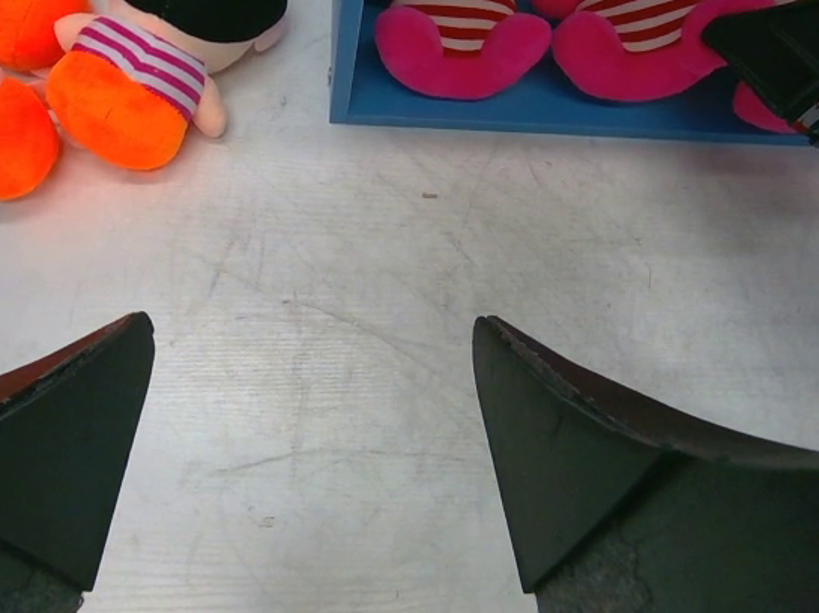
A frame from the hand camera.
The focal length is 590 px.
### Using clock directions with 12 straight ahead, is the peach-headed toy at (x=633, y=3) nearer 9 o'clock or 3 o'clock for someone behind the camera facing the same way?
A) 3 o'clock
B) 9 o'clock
A) 3 o'clock

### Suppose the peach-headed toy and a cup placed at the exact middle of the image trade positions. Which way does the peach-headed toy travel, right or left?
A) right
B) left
B) left

